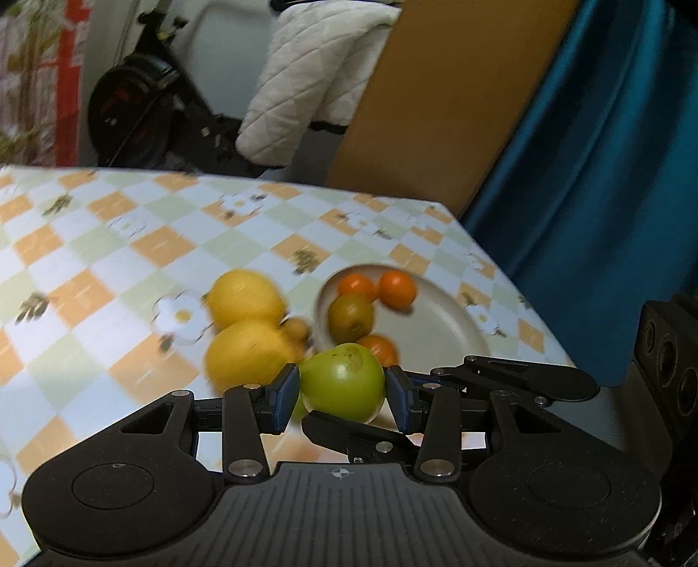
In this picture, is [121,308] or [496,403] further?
[121,308]

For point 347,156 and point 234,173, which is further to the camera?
point 234,173

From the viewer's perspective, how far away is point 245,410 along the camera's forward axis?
0.288 ft

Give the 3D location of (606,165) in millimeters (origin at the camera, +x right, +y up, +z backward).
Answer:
(480, 235, -410)

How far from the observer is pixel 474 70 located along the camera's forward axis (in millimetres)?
484

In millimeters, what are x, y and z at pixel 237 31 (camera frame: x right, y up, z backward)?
(-407, 1027, -914)

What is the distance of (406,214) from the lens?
1.835 ft

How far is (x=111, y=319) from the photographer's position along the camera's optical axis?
225mm

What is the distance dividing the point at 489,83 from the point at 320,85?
38.6 cm

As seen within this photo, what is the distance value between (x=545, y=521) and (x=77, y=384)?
0.270m

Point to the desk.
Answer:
(87,244)

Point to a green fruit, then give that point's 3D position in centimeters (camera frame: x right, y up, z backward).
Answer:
(343,384), at (0.1, -4.0, -14.2)

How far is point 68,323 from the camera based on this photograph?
202 mm

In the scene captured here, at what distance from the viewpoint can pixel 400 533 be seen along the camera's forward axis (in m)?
0.042

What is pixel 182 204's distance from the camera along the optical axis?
365 mm

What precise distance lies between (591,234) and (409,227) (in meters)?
0.350

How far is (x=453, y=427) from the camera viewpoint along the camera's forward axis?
77mm

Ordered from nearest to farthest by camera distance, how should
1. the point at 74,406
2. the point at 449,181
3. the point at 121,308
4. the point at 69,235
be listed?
the point at 74,406 → the point at 121,308 → the point at 69,235 → the point at 449,181

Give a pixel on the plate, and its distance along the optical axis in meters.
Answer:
[436, 332], 0.348 meters

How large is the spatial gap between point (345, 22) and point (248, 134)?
1.231 feet
